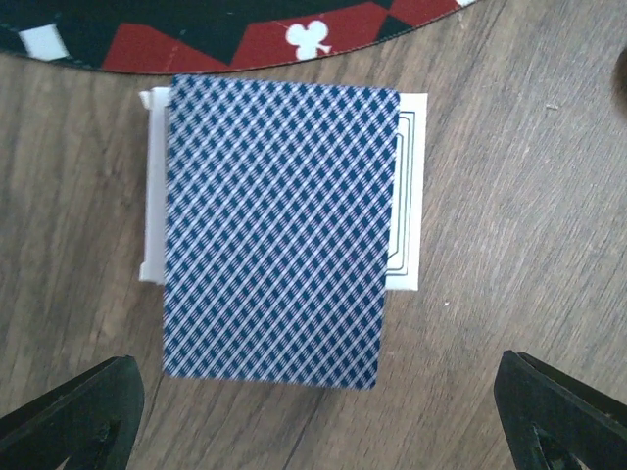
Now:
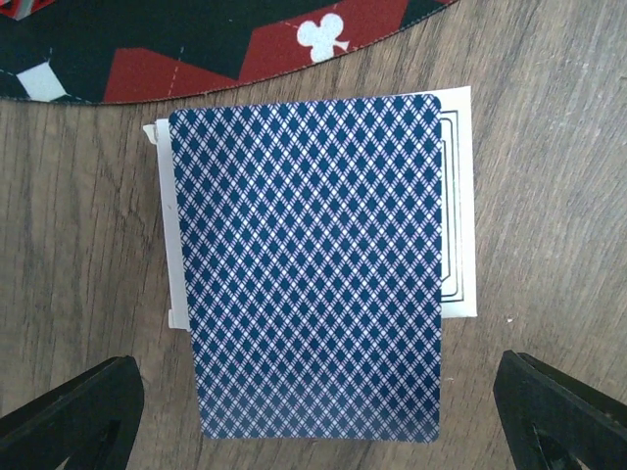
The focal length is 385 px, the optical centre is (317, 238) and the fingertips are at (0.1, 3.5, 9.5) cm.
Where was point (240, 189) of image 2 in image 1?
[225, 150]
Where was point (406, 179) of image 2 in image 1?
[366, 156]
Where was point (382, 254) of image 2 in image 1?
[342, 217]
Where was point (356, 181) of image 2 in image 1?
[325, 154]
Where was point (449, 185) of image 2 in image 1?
[403, 170]
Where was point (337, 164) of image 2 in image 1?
[311, 138]
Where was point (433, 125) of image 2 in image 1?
[392, 115]
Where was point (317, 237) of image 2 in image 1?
[288, 198]
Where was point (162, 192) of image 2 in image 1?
[149, 153]
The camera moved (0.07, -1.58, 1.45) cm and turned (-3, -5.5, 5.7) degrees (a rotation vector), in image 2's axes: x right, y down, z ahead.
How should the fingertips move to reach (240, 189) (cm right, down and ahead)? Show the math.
In image 1: (225, 150)
Lens distortion: small
With the camera's turn undone = (225, 150) rotated by (3, 5.5, -5.7) degrees = (253, 138)
Disparity in y = 138 - 189 = -51 px
Pixels from centre = 138 - 238 = -100 px
Depth = (focal length * move down - pixels from centre * move ahead) / disparity = (385 * (-1.58) - (-100) * 1.45) / (-51) = (-608.3 - (-145)) / (-51) = -463.3 / (-51) = 9.1 cm
Right of the camera = (x - centre x) * depth / focal length = (240 - 317) * 9.1 / 385 = -1.8 cm
Down from the camera = (y - centre y) * depth / focal length = (189 - 238) * 9.1 / 385 = -1.2 cm
From the fingertips = (right, down, depth) - fingertips = (-1.8, -1.2, 9.1) - (0.1, 3.5, 9.5) = (-1.9, -4.7, -0.4) cm
Would the fingertips close on that exact spot? no
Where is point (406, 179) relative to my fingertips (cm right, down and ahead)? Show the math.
In image 1: (366, 156)
Lens distortion: small
With the camera's turn undone = (366, 156) rotated by (3, 5.5, -5.7) degrees = (395, 127)
Disparity in y = 127 - 179 = -52 px
Pixels from centre = 127 - 238 = -111 px
Depth = (focal length * move down - pixels from centre * move ahead) / disparity = (385 * (-1.58) - (-111) * 1.45) / (-52) = (-608.3 - (-160.95)) / (-52) = -447.35 / (-52) = 8.6 cm
Right of the camera = (x - centre x) * depth / focal length = (406 - 317) * 8.6 / 385 = 2.0 cm
Down from the camera = (y - centre y) * depth / focal length = (179 - 238) * 8.6 / 385 = -1.3 cm
From the fingertips = (right, down, depth) - fingertips = (2.0, -1.3, 8.6) - (0.1, 3.5, 9.5) = (1.9, -4.8, -0.9) cm
Would the fingertips close on that exact spot? no
